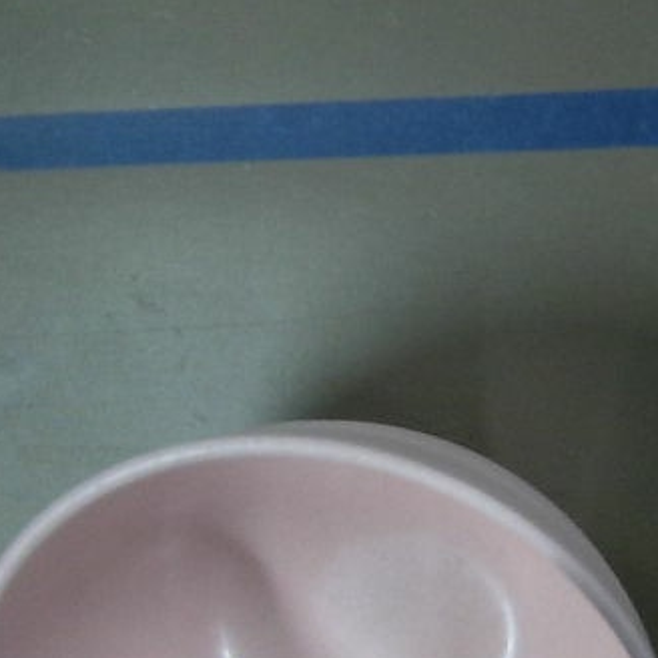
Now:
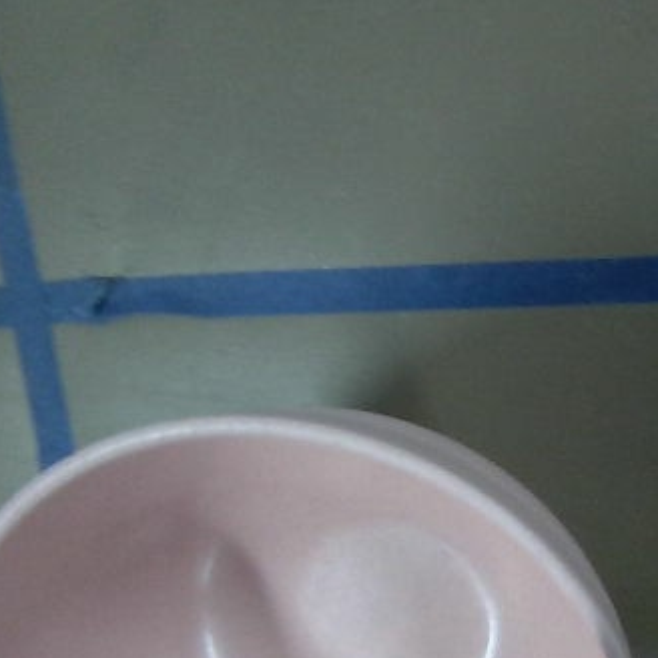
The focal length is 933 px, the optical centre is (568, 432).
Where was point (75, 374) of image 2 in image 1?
out of view
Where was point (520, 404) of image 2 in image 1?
[391, 275]
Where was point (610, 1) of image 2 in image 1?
out of view
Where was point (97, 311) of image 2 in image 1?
out of view
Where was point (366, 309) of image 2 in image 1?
[204, 160]
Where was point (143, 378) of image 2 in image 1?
out of view
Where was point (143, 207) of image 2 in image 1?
out of view
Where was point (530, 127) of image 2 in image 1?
out of view
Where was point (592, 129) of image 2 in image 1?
out of view
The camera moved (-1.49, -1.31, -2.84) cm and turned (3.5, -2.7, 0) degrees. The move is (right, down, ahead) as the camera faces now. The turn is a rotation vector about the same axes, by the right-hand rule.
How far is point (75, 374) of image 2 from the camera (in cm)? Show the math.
Same point in image 1: out of view, so can't triangulate
Depth ≈ 22.3 cm
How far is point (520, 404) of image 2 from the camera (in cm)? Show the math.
Same point in image 1: (391, 275)
Lens distortion: small
Corrected for the turn = (391, 275) rotated by (-3.5, 2.7, 0) degrees = (437, 334)
Disparity in x = 437 − 520 = -83 px
Pixels from centre = 437 − 568 = -131 px
Depth = (focal length × move right − pixels from centre × move ahead) / disparity = (933 × (-1.49) − (-131) × (-2.84)) / (-83) = (-1390.17 − 372.04) / (-83) = -1762.21 / (-83) = 21.2 cm
